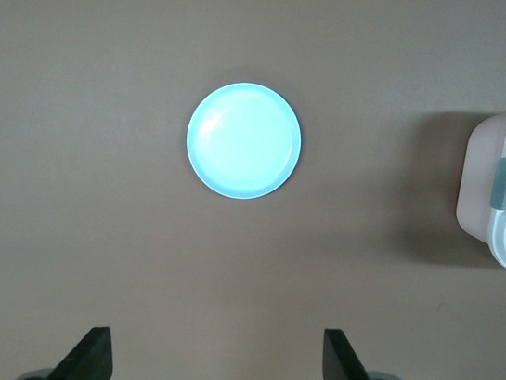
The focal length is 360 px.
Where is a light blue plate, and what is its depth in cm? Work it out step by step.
Pixel: (243, 130)
Opposite edges: (243, 83), (243, 198)
Size in pixels = 198 - 83 = 115 px
Actual size ~ 18.4 cm
Depth = focal length * actual size / size in pixels = 360 * 18.4 / 115 = 57.6 cm
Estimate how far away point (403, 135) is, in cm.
58.4
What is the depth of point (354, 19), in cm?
55.5
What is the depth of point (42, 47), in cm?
58.5
